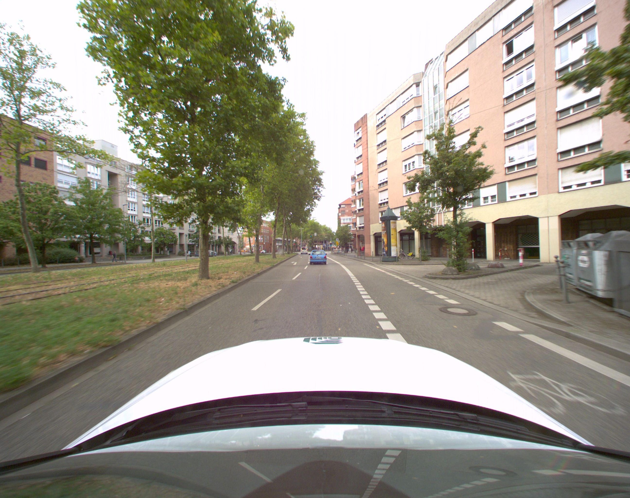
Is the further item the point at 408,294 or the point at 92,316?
the point at 408,294

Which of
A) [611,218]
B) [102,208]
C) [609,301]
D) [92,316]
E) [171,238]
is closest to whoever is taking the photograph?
[92,316]

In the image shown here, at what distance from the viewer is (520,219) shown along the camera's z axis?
19852mm

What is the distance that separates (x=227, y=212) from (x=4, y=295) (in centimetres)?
791

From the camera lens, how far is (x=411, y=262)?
19.9m

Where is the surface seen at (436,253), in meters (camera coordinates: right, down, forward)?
(13.58, 0.62, 27.34)

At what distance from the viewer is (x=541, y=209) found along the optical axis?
1660 centimetres

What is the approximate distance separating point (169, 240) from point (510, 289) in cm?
5842

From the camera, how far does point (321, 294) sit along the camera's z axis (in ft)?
25.4

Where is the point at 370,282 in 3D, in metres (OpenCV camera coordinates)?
(2.24, 1.51, 10.25)

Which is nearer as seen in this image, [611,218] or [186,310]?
[186,310]

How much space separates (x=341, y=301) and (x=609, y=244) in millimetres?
5741

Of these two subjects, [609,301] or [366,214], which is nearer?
[609,301]

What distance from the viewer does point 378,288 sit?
875cm

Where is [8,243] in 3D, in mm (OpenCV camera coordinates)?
(-38147, -515, 28913)

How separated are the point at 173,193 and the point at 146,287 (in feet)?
11.5

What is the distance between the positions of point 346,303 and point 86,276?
15.9 m

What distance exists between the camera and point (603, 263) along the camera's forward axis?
4.89 meters

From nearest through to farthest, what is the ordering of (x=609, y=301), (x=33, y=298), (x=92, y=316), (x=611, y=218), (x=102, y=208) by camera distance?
(x=92, y=316) → (x=609, y=301) → (x=33, y=298) → (x=611, y=218) → (x=102, y=208)

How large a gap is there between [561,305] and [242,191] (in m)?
10.2

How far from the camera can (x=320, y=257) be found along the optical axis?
70.1 feet

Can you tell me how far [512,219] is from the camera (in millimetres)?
20022

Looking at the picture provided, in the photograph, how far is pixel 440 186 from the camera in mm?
12333
